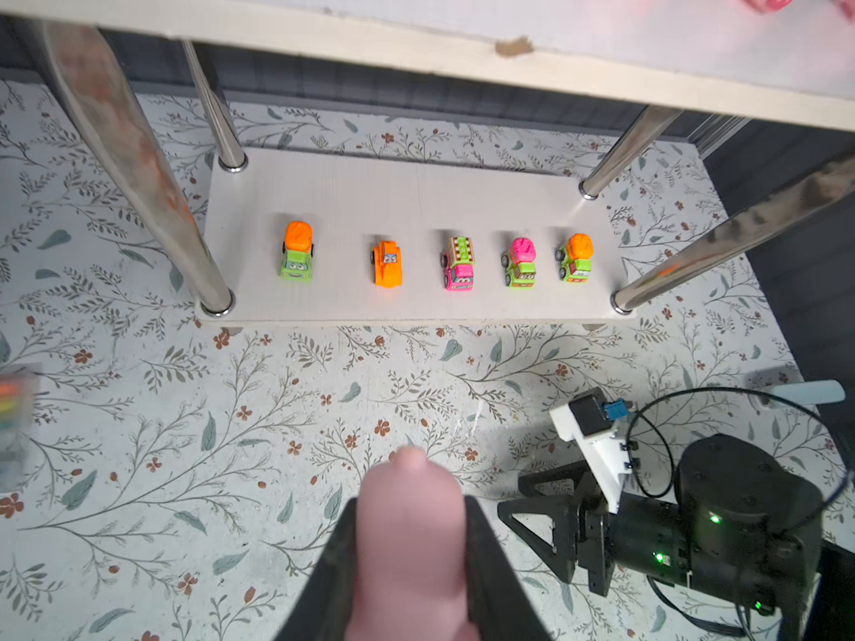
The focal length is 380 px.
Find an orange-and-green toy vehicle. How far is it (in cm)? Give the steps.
Position in the image: (574, 255)
Opposite edges: (574, 235), (574, 282)
Span in pixels = 282 - 235 = 47 px
Physical span: about 5.2 cm
Distance = focal length * physical span / span in pixels = 380 * 5.2 / 47 = 42.0 cm
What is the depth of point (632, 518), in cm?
32.2
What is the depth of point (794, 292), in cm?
62.9
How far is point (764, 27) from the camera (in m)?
0.198
